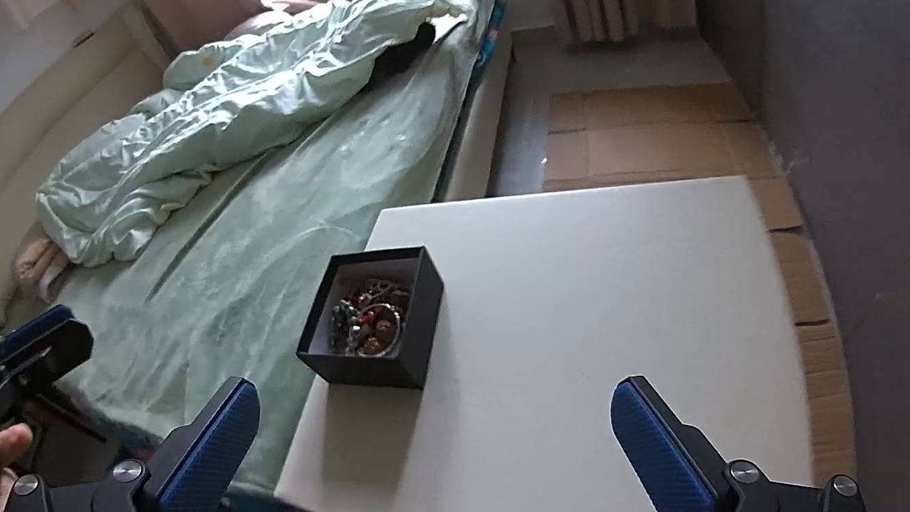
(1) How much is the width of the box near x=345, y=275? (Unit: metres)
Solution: 0.119
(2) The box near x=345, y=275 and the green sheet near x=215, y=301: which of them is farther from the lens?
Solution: green sheet
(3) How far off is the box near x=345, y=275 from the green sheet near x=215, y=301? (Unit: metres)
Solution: 0.248
